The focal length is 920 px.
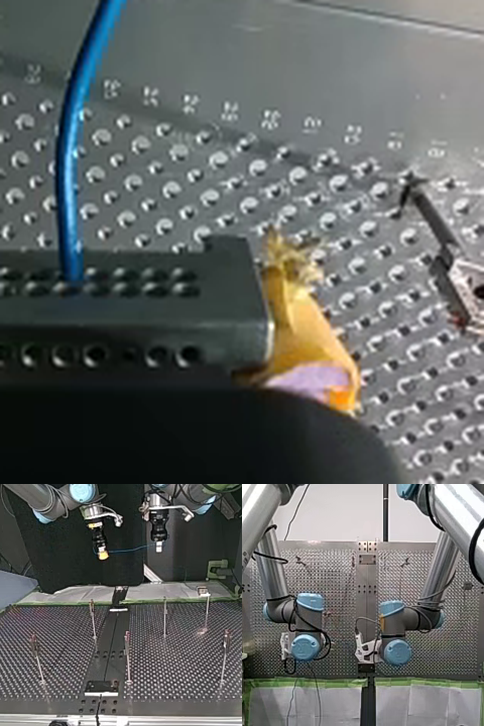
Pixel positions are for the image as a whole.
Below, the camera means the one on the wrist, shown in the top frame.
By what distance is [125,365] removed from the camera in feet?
0.39

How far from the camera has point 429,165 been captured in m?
0.47

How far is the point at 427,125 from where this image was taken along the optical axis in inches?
18.18

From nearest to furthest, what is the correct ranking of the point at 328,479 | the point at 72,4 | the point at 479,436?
the point at 328,479 < the point at 72,4 < the point at 479,436

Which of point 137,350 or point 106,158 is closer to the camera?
point 137,350

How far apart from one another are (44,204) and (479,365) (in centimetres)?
24.0

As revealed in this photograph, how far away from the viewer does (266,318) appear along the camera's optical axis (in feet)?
0.39

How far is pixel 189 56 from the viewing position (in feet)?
1.47

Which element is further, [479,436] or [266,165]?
[479,436]

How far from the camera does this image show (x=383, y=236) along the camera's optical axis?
0.48 m

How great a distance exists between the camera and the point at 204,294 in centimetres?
12.2

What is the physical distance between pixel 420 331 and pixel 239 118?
0.15m

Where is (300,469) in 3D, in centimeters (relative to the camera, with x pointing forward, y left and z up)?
(8.0, -0.5, -1.9)

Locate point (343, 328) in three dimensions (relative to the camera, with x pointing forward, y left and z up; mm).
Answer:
(498, -52, -45)

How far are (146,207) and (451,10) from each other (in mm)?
171

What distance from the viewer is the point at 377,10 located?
0.44 meters
